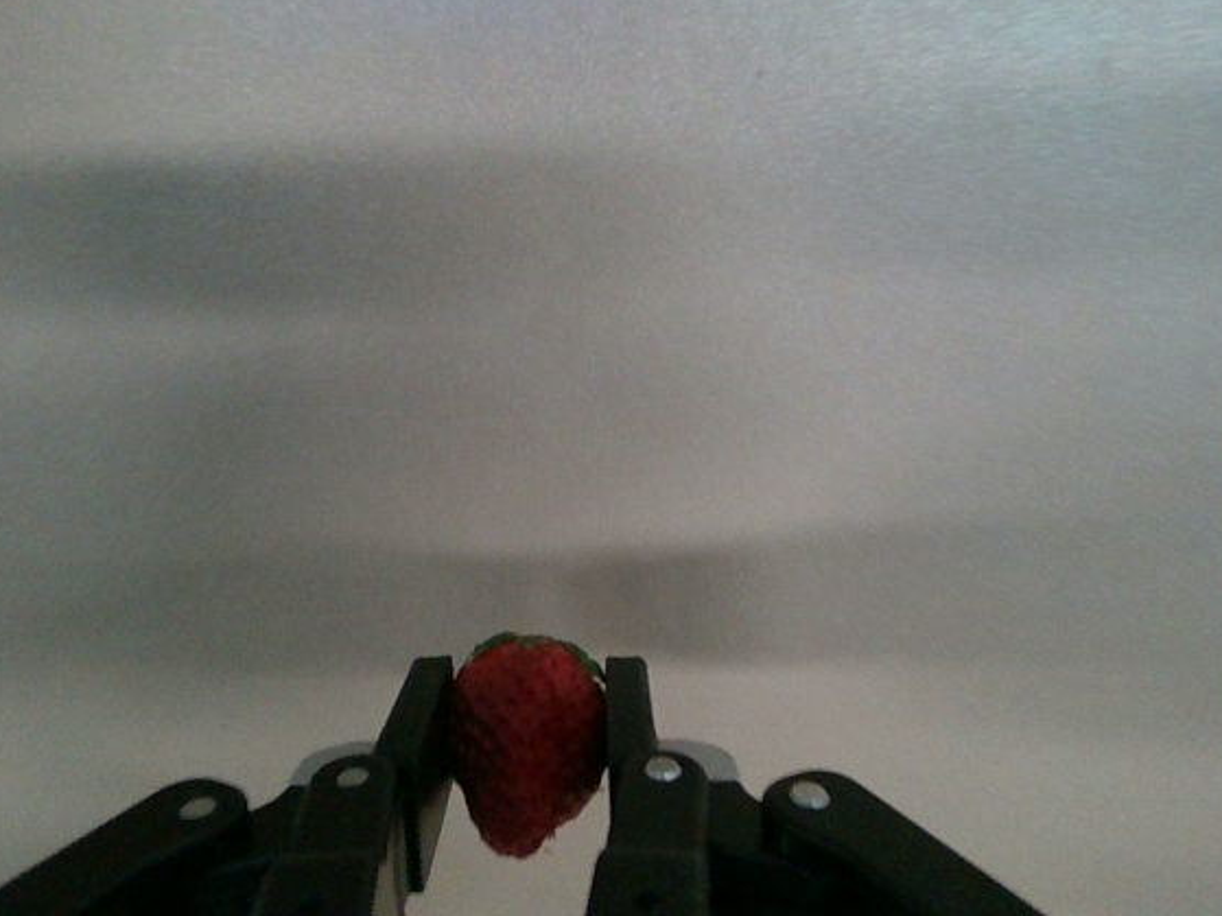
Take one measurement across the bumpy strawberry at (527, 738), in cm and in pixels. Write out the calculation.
Actual span ≈ 3.3 cm
Opposite edges: (527, 637), (527, 855)
Span in pixels = 855 - 637 = 218 px
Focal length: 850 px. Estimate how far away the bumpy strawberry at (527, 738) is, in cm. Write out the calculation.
Depth = focal length × actual span / span in pixels = 850 × 3.3 / 218 = 12.9 cm
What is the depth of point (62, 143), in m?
0.17
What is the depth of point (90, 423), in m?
0.19
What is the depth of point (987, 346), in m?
0.17
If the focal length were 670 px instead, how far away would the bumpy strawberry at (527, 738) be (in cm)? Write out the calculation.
Depth = focal length × actual span / span in pixels = 670 × 3.3 / 218 = 10.1 cm
